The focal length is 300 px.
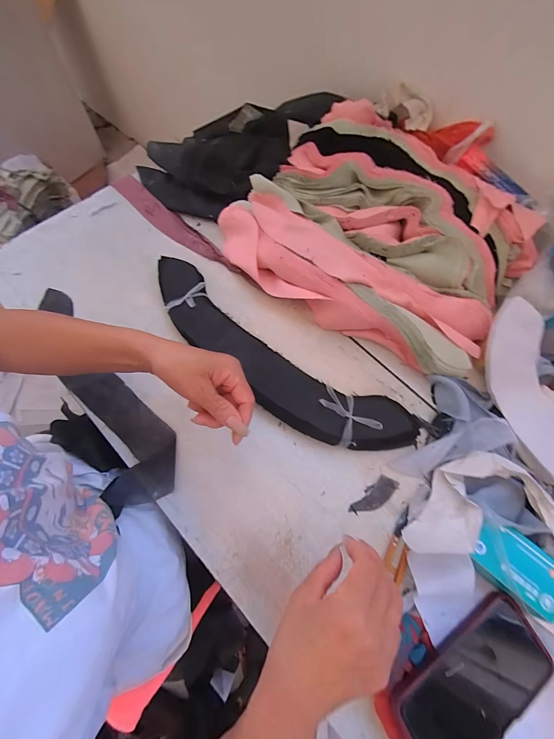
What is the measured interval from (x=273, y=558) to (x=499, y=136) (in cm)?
81.8

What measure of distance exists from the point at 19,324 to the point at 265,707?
0.375 meters

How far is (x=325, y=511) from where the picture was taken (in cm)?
36.7

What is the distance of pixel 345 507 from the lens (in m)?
0.370

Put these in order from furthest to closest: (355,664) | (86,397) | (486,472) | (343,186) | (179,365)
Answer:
1. (343,186)
2. (86,397)
3. (486,472)
4. (179,365)
5. (355,664)

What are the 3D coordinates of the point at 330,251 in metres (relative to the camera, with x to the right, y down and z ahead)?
(0.073, -0.162, 0.420)

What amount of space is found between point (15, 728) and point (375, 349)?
0.450 metres

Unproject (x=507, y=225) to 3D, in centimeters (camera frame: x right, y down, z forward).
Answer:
(31.6, -19.8, 41.8)

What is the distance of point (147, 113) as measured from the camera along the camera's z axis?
1.089 meters

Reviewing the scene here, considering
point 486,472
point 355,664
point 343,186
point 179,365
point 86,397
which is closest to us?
point 355,664

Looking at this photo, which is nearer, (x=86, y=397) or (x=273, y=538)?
(x=273, y=538)

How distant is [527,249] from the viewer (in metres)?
0.428

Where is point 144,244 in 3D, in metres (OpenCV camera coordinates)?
(-0.217, -0.205, 0.501)

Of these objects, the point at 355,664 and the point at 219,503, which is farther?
the point at 219,503

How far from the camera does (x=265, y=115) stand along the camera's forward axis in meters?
0.563

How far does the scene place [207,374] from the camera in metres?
0.289

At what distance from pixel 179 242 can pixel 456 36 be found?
47.6 cm

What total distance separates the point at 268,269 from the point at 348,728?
53.9 centimetres

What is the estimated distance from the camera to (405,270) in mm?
448

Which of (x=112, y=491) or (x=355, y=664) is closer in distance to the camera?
(x=355, y=664)

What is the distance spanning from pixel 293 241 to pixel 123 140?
1.196m

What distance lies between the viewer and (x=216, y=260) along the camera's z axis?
0.495m

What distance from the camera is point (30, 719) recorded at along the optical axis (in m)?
0.151
